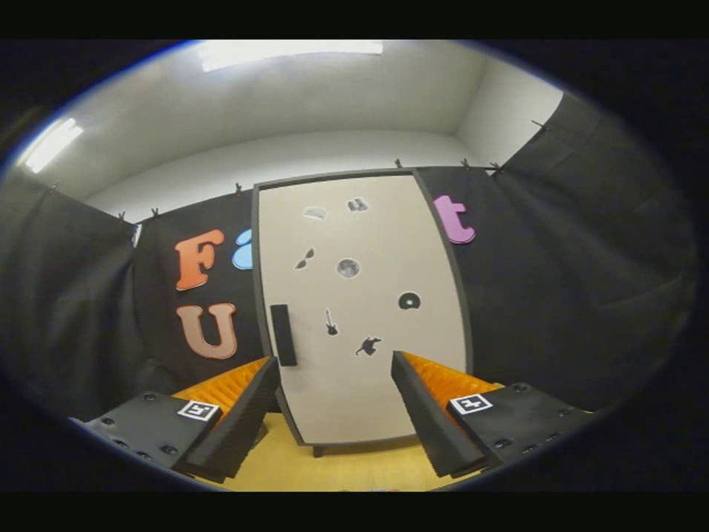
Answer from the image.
Is the black vertical bar handle more in the foreground than the point at [230, 296]? True or false? True
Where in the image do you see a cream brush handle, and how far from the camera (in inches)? No cream brush handle in view
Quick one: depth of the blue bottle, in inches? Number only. Not found
